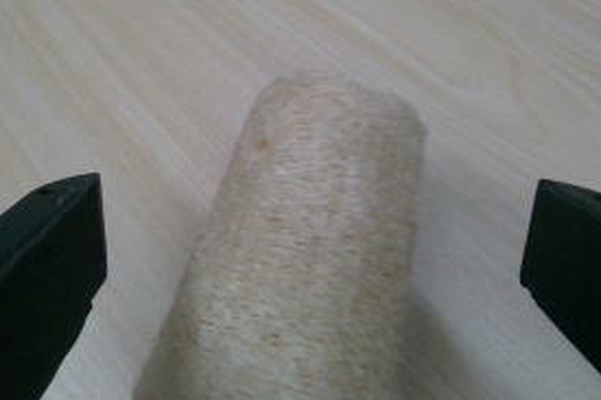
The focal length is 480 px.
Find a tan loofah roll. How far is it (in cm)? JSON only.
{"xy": [280, 339], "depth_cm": 8.2}
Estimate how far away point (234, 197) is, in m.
0.102
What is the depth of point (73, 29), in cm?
18.8
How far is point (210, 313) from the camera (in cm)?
8.6
